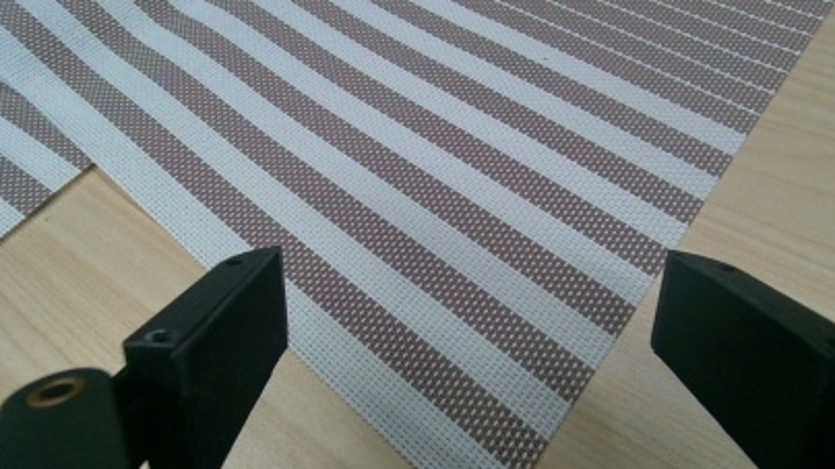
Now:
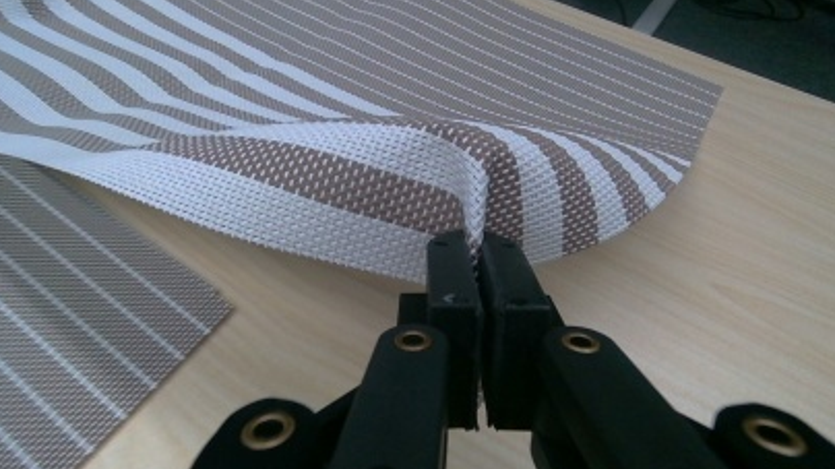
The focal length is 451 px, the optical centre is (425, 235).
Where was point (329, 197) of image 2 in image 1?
out of view
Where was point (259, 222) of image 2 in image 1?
out of view
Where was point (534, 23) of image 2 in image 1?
out of view
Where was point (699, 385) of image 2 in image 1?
out of view
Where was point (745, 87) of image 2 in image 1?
out of view
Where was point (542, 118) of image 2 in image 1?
out of view
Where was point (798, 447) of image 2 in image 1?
on the gripper
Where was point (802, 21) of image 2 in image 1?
out of view
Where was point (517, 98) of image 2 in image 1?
out of view
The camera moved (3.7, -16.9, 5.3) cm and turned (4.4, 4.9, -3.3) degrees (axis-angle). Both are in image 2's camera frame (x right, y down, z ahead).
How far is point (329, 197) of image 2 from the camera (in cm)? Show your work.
Match in image 1: out of view, so can't triangulate
Depth by eye: about 12.6 cm
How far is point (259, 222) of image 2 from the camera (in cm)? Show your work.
Match in image 1: out of view, so can't triangulate
Depth by eye: about 13.2 cm
